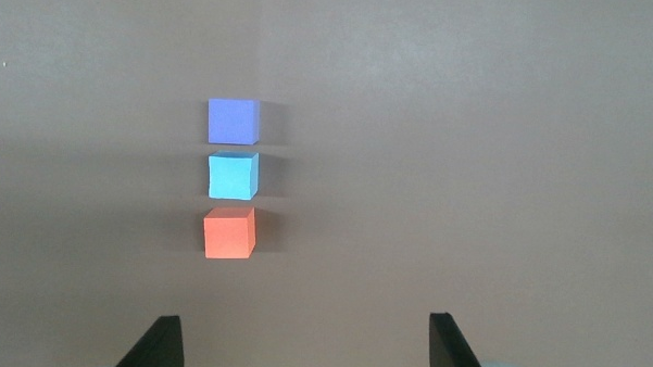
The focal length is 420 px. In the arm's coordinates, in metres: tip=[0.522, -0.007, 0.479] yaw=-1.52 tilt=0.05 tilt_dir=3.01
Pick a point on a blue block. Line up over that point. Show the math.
Blue block: at (234, 169)
Going straight down, the gripper lands at: (326, 156)
Offset right in the picture ~ -0.128 m
Offset up in the picture ~ -0.009 m
Picture right, in the arm's axes = (cos(yaw), sin(yaw)) = (cos(-1.52), sin(-1.52)) = (0.051, -0.999)
Picture up, in the arm's axes = (-sin(yaw), cos(yaw)) = (0.999, 0.051)
Move = offset right * picture right + offset up * picture up = -0.128 * (0.051, -0.999) + (-0.009) * (0.999, 0.051) = (-0.016, 0.127) m
Target = tip + move = (0.522, -0.007) + (-0.016, 0.127) = (0.506, 0.120) m
Distance to move = sqrt((-0.016)**2 + 0.127**2) = 0.128 m
Already lined up (within 0.02 m)? 0.128 >= 0.02, so no
